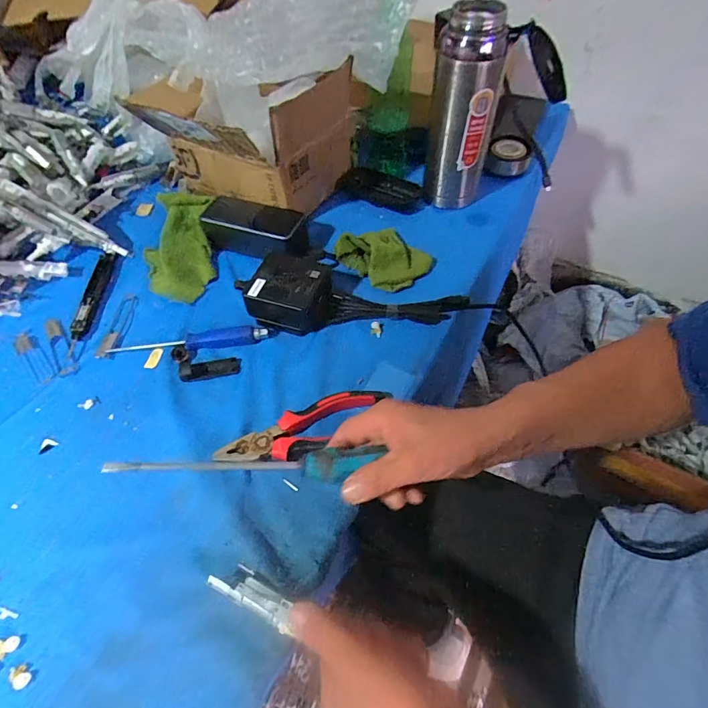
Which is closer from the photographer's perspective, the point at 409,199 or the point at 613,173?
the point at 409,199

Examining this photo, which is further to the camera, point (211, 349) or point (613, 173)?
point (613, 173)

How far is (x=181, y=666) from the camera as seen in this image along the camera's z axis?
12.27 inches

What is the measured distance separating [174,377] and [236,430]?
0.10 meters

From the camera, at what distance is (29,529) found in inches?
14.75

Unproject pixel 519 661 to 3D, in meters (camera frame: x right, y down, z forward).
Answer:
(0.160, 0.296, 0.407)

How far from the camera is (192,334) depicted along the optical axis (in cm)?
47.4

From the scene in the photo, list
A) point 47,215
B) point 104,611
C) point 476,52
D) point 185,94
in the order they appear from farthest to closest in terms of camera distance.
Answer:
point 185,94 → point 47,215 → point 476,52 → point 104,611

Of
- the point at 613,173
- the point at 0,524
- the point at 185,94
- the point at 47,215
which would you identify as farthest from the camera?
the point at 613,173

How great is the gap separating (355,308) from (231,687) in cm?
35.0

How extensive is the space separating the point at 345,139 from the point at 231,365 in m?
0.36

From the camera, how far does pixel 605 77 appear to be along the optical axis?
0.76 metres

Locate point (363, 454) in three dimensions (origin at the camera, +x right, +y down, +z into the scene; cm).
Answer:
(0.8, 7.9, 33.1)

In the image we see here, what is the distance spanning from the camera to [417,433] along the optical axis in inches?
12.31

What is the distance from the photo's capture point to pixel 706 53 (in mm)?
647

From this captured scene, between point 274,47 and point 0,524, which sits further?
point 274,47

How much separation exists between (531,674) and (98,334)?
0.57 meters

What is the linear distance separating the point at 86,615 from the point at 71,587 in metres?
0.03

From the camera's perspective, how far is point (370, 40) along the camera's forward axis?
1.593 ft

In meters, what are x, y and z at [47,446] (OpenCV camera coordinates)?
(-0.303, 0.091, 0.416)

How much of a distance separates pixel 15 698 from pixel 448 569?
1.293 feet

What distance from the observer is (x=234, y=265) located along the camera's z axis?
54.6cm

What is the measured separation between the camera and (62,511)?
0.38m
